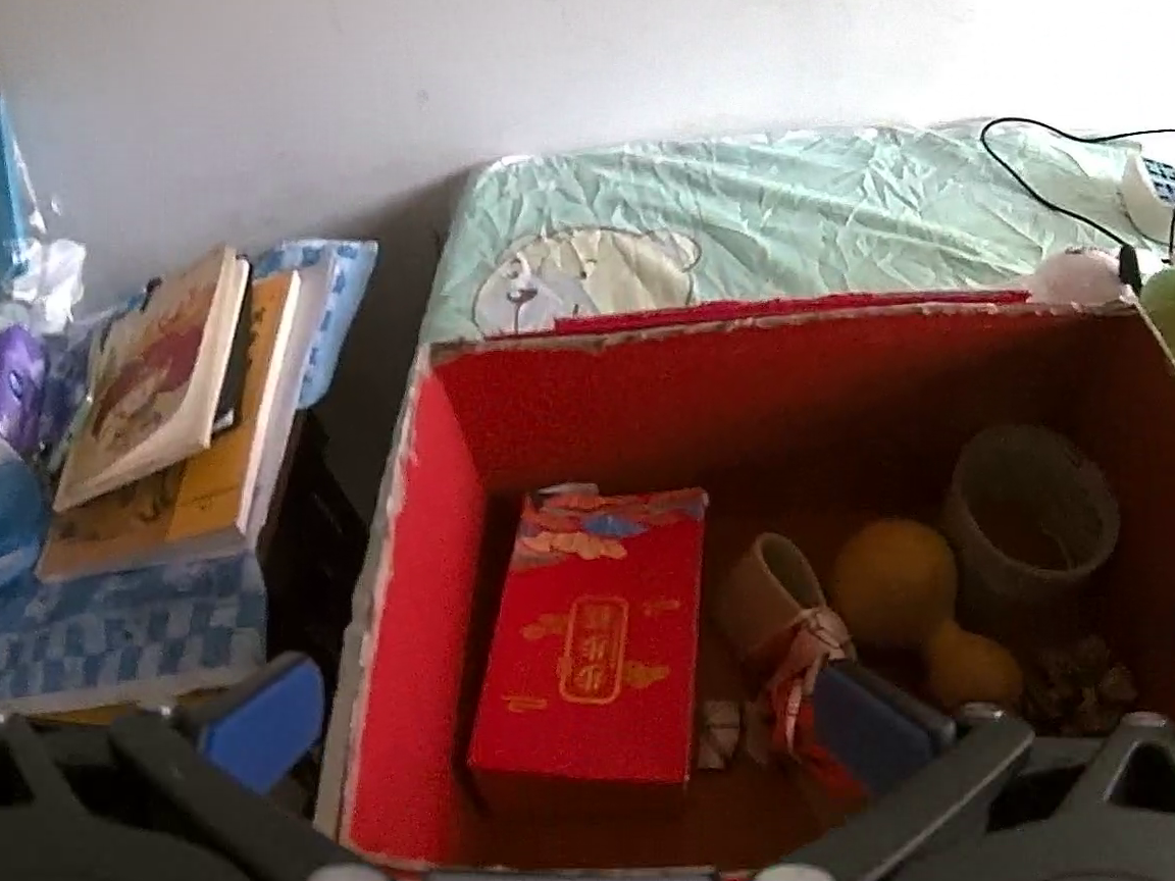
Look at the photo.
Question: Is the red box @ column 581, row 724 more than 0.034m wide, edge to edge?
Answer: Yes.

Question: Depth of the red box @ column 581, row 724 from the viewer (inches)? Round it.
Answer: 10

